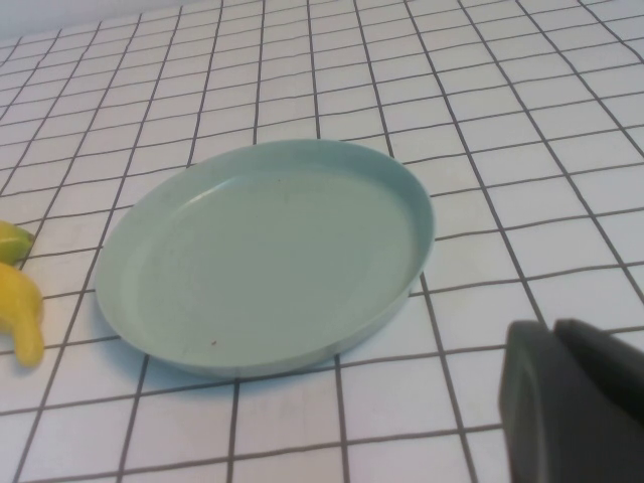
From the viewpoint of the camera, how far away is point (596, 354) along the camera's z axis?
0.101 metres

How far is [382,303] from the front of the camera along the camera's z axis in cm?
32.8

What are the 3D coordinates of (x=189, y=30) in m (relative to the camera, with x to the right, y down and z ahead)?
(-0.146, -0.251, 0.687)

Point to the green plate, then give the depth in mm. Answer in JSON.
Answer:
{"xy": [261, 256], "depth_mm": 371}

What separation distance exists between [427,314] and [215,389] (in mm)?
116

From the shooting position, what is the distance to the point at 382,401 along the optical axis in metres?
0.286

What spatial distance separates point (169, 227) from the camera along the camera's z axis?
1.326 ft

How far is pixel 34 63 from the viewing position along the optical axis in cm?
69.0

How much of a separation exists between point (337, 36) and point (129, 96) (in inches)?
8.32

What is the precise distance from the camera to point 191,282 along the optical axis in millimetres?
364

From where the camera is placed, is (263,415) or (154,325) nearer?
(263,415)

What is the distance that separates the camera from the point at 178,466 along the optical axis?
281mm

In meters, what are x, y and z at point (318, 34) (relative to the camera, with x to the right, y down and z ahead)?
(-0.002, -0.224, 0.625)

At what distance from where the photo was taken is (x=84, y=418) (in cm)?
31.0

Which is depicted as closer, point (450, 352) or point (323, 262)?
point (450, 352)

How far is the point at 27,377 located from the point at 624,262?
32.7 centimetres

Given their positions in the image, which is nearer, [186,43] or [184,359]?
[184,359]

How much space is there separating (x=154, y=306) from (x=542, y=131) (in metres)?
0.292
